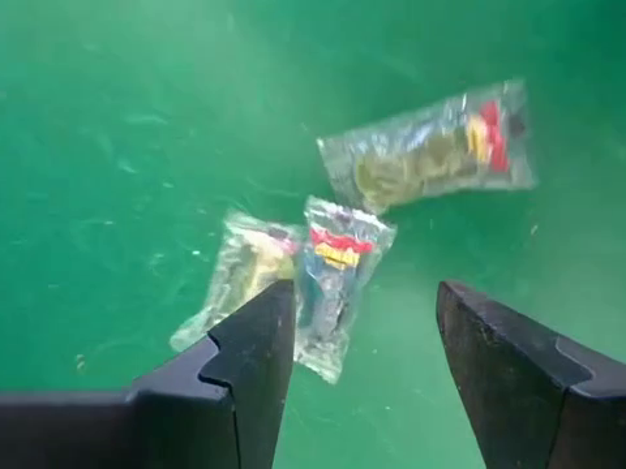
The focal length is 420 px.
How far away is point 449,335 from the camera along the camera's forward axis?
0.097 metres

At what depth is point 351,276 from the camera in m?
0.186

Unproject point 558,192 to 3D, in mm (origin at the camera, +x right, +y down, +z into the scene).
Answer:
(98, -17, 163)

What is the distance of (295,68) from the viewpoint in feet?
0.590

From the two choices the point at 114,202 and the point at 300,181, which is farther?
the point at 114,202

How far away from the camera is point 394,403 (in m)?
0.191

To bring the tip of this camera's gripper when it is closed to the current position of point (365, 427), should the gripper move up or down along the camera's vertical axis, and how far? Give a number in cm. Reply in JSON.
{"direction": "down", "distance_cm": 7.2}

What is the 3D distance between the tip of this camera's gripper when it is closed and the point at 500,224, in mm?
89

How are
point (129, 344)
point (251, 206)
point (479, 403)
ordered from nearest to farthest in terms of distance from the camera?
point (479, 403) < point (251, 206) < point (129, 344)

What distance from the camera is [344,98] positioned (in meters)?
0.177

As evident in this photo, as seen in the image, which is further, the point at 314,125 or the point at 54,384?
the point at 54,384

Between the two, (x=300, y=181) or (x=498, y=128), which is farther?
(x=300, y=181)

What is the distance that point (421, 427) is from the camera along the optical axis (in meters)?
0.190

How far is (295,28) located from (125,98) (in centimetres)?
8.5

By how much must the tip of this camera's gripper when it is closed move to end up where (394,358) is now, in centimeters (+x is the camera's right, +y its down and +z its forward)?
(1.9, 3.8, 8.0)

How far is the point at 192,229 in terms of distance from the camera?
0.201 m

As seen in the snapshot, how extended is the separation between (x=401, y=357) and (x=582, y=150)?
0.114 m

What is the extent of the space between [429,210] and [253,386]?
12.7 cm

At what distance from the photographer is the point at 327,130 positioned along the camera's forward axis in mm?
180

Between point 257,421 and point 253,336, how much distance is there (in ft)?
0.046

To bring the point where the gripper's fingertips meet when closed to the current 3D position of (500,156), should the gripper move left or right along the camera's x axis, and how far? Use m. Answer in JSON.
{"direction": "right", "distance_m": 0.057}

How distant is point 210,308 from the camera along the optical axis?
0.667 ft

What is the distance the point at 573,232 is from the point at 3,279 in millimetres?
275

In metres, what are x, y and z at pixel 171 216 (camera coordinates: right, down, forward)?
(-0.066, -0.008, 0.203)

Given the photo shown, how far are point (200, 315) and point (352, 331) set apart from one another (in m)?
0.073

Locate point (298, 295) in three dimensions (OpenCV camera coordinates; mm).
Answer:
(-6, 27, 193)

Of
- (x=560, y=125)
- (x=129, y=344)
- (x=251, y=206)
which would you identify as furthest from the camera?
(x=129, y=344)
